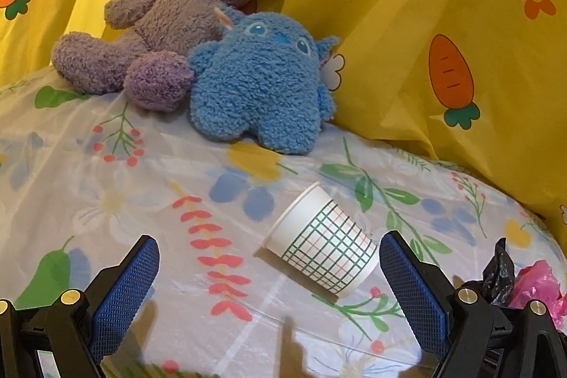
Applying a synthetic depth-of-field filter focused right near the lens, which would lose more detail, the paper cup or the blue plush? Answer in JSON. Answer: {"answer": "the blue plush"}
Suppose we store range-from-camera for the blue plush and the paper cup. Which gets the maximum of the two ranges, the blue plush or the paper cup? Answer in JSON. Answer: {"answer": "the blue plush"}
